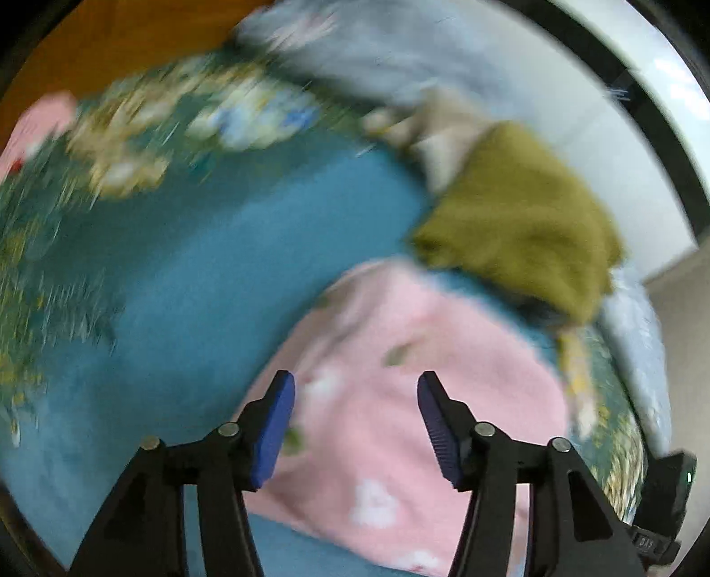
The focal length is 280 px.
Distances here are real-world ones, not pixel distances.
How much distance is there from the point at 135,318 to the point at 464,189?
0.363 meters

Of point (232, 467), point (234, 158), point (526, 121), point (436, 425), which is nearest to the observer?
point (232, 467)

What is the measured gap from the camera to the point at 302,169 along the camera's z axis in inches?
11.77

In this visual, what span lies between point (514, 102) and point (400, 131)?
1.332 ft

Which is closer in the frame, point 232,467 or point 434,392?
point 232,467

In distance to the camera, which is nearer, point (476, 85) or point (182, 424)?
point (182, 424)

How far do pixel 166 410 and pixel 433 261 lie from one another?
0.288 metres

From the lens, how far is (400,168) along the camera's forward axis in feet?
1.199

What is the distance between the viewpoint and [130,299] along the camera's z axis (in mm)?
175

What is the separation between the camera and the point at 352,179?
0.319 m

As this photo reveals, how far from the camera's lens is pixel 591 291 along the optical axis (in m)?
0.276

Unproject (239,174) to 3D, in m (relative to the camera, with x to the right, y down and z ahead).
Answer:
(-0.125, -0.126, 0.265)

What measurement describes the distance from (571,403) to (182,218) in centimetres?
56.2

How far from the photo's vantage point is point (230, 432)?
0.070 m

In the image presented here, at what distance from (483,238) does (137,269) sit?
1.133 ft

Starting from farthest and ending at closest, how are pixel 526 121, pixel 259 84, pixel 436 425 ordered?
pixel 526 121 > pixel 259 84 > pixel 436 425

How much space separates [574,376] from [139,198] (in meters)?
0.620

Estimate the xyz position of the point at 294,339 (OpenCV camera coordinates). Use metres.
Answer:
(-0.047, 0.039, 0.207)

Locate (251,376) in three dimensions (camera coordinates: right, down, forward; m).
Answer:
(-0.078, 0.066, 0.191)

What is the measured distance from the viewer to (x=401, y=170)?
1.196 feet

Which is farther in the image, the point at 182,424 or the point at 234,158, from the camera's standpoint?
the point at 234,158

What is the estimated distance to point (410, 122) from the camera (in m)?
0.336

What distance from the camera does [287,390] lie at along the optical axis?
0.105 meters
